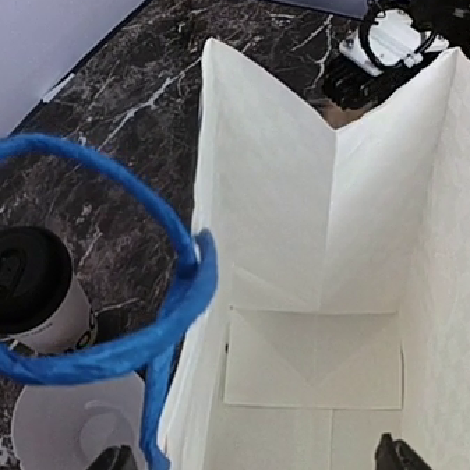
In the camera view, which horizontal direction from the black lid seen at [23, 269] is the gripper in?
right
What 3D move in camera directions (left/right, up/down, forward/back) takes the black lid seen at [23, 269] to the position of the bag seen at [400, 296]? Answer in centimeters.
right 28.6, down 2.8, forward 6.1
